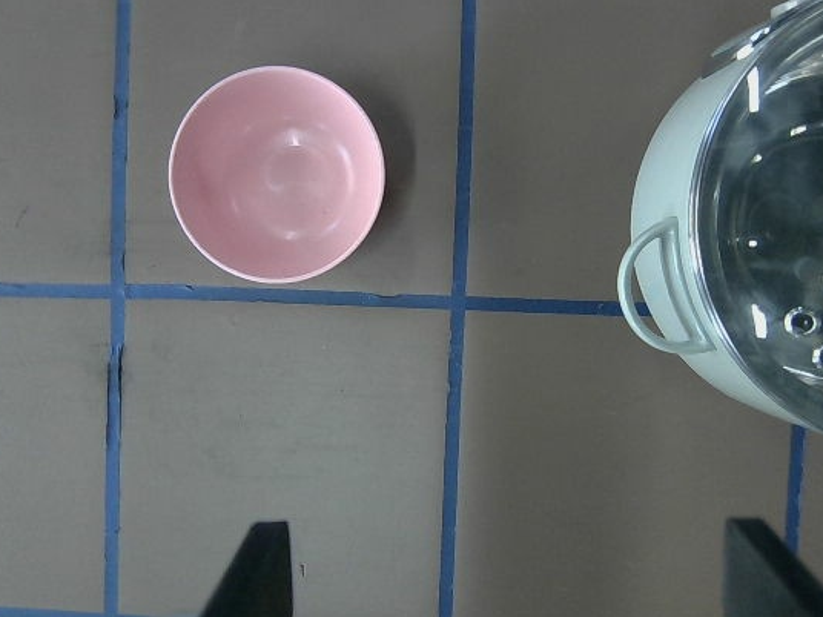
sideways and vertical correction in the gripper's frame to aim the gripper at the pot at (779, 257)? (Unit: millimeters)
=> Right by 194 mm, up by 43 mm
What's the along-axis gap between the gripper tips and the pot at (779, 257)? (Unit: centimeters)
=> About 28.7 cm
